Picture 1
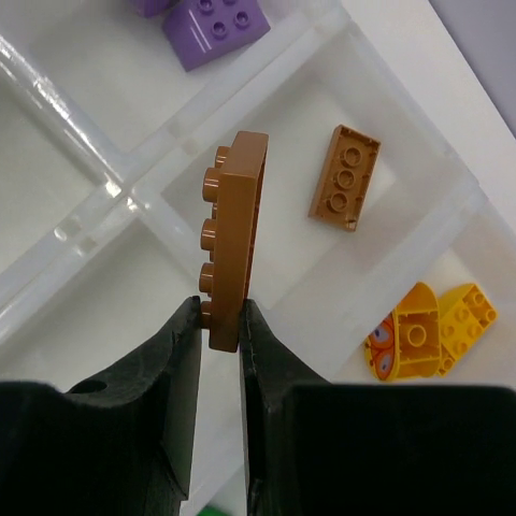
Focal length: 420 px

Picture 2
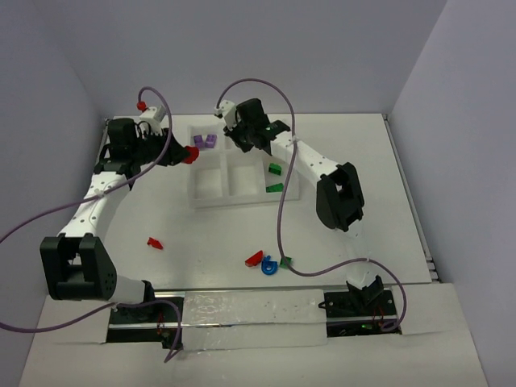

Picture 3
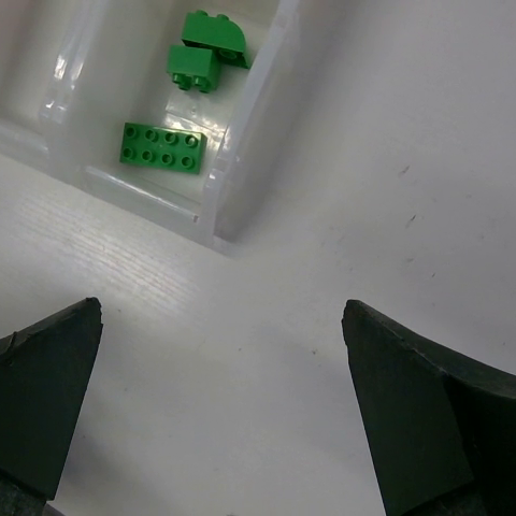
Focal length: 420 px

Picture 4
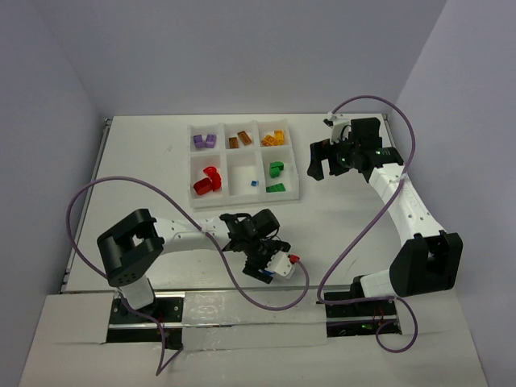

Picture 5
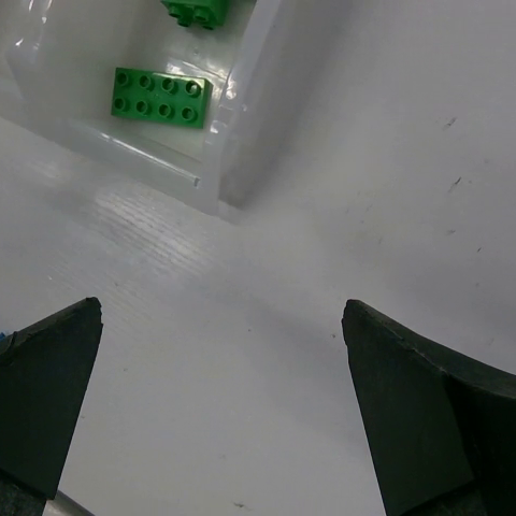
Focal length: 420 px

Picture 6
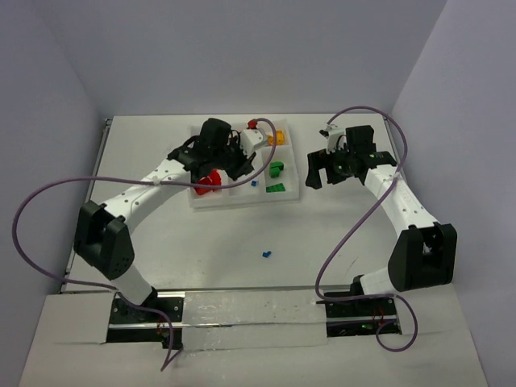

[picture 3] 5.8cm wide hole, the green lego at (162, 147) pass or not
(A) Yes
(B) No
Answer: (A) Yes
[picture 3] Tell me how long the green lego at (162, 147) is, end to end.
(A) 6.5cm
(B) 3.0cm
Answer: (A) 6.5cm
